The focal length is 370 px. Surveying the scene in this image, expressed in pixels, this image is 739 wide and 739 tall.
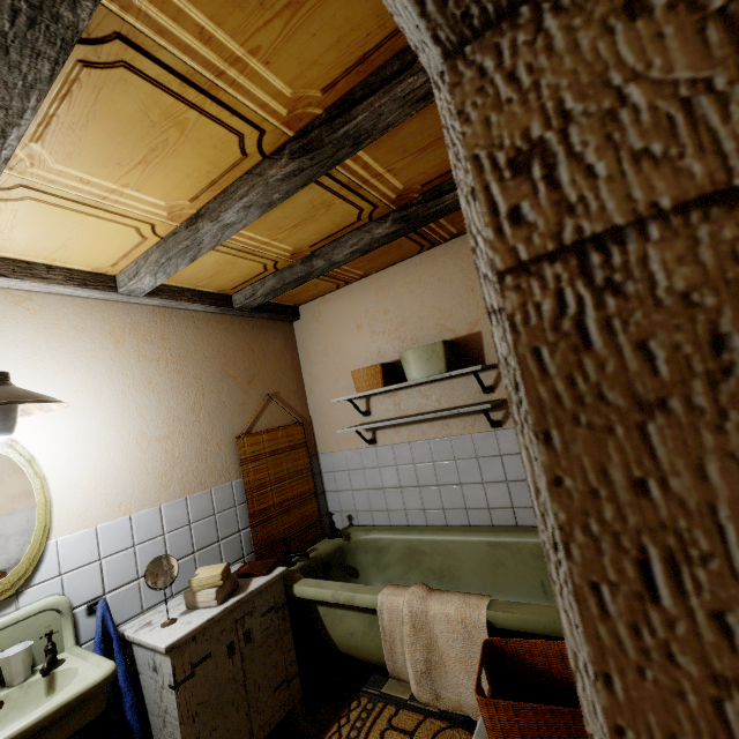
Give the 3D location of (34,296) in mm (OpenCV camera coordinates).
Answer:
(-1856, -406, 2045)

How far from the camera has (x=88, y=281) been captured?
2.19 meters

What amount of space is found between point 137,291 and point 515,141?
2.59 m

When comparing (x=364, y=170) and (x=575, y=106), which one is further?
(x=364, y=170)

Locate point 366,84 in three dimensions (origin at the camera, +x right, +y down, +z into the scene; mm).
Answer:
(-10, -992, 1288)

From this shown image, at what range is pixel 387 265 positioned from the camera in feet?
10.0

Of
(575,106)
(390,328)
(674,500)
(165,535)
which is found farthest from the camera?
(390,328)

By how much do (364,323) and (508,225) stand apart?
2.95 m

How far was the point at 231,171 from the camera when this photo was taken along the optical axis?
1608mm

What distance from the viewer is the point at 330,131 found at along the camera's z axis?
4.52ft

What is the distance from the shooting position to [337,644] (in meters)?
2.42

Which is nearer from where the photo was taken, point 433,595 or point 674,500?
point 674,500

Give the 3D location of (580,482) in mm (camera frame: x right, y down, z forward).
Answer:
(176, 94, 308)

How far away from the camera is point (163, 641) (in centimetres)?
179

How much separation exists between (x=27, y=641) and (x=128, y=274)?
1.90 meters

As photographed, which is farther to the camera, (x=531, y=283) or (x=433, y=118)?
(x=433, y=118)

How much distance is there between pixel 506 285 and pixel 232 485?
9.40 feet

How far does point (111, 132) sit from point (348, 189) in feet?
3.32

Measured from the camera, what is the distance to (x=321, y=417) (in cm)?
356

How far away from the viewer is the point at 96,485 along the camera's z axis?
2086 mm

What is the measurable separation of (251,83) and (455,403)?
2268mm

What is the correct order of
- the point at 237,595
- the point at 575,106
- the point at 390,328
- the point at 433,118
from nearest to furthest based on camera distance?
the point at 575,106 → the point at 433,118 → the point at 237,595 → the point at 390,328

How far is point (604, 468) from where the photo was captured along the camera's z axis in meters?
0.30
